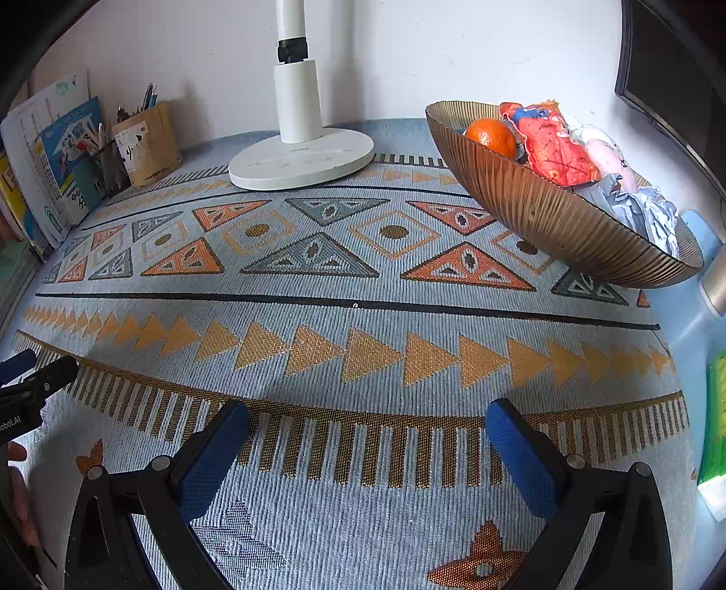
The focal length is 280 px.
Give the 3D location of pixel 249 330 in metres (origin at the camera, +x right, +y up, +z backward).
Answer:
(-0.056, -0.008, -0.131)

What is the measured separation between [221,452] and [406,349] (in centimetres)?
8.7

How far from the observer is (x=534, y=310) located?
0.135 meters

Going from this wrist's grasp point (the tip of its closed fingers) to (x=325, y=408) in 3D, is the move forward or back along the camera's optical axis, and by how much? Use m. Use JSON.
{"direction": "back", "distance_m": 0.022}

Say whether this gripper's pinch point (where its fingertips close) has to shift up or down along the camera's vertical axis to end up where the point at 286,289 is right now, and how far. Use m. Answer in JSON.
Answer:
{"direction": "up", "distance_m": 0.049}

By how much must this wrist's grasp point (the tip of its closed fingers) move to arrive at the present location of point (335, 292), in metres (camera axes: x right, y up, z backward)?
(-0.015, 0.048, -0.016)

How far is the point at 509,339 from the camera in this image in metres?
0.124

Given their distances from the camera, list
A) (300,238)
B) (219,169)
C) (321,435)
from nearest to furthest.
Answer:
(321,435), (300,238), (219,169)

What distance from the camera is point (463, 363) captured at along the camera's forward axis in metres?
0.117

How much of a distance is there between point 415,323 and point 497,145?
0.135 m

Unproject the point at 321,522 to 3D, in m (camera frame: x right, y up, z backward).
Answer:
(-0.014, -0.075, -0.079)

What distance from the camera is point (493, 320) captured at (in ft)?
0.431

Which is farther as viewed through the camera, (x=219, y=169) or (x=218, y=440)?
(x=219, y=169)

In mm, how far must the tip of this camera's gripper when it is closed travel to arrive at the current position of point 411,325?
38

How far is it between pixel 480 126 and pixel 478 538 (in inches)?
9.08

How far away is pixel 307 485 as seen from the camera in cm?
8.7

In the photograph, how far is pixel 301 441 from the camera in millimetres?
98

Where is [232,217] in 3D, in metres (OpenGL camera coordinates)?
(-0.104, 0.078, -0.199)

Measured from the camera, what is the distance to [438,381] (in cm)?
11.2

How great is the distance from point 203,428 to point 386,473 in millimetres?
78

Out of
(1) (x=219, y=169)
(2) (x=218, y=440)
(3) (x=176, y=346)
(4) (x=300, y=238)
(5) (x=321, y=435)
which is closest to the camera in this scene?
(2) (x=218, y=440)

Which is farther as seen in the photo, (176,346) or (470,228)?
(470,228)

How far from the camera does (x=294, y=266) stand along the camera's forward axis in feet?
0.522

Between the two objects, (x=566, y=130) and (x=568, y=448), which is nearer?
(x=568, y=448)

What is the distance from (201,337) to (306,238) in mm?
91

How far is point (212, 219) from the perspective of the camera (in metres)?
0.200

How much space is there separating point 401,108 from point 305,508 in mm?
403
